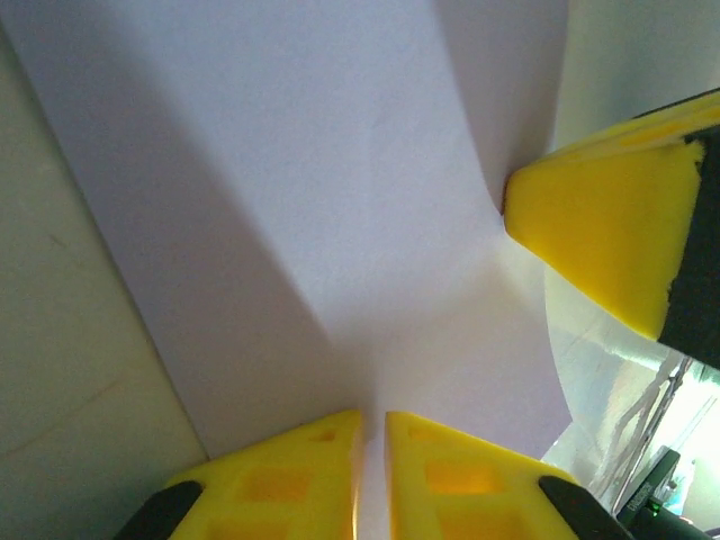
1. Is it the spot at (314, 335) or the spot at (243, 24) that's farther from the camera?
the spot at (314, 335)
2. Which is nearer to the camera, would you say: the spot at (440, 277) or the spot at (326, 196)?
the spot at (326, 196)
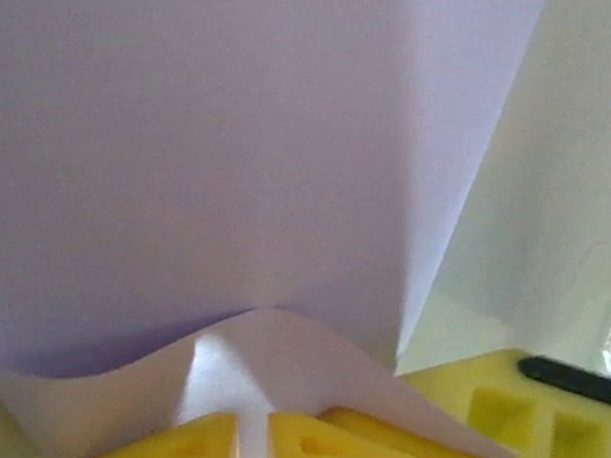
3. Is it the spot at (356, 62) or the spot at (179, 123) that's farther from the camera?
the spot at (356, 62)
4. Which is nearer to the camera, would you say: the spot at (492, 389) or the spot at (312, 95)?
the spot at (312, 95)
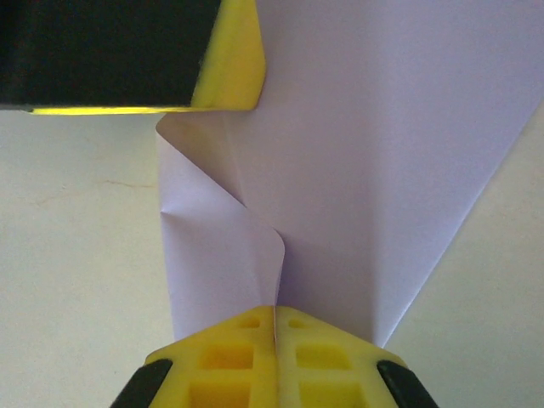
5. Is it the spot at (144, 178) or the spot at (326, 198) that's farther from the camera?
the spot at (144, 178)
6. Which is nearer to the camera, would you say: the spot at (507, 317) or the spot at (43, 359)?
the spot at (507, 317)
